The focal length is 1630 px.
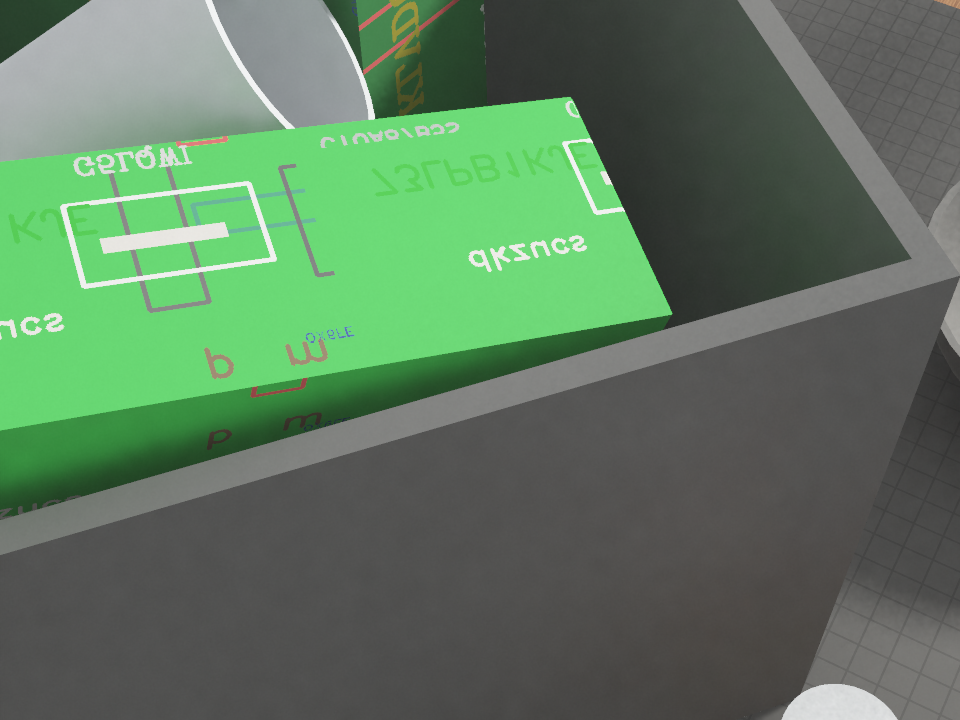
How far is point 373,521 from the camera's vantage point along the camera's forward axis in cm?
35.9

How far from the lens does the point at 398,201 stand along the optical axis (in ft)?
1.204

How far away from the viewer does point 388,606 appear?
392 mm

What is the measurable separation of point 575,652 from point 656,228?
0.148 meters

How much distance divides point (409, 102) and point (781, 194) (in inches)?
4.43

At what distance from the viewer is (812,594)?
47.7 centimetres

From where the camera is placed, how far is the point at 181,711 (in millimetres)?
397

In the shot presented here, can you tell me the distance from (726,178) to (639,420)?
0.118 metres

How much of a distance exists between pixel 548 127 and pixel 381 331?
7.6cm

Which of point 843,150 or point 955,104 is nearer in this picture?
point 843,150

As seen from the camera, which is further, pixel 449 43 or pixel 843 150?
pixel 449 43

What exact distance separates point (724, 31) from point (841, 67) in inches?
12.11

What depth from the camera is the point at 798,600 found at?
0.477 metres

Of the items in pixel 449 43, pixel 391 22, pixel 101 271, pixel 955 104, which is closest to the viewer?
pixel 101 271

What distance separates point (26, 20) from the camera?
54.2 cm

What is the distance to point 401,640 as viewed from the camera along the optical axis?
0.408m

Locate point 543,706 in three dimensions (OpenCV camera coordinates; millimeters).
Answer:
(18, 101, 472)

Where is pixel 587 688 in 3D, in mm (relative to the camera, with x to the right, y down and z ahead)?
(31, 95, 473)

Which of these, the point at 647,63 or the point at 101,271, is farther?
the point at 647,63

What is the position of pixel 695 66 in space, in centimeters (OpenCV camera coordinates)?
(6.1, -8.3, 45.8)

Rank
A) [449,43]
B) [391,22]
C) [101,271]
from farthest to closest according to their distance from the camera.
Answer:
1. [449,43]
2. [391,22]
3. [101,271]

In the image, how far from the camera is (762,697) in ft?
1.735

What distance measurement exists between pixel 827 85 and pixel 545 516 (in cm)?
12.7
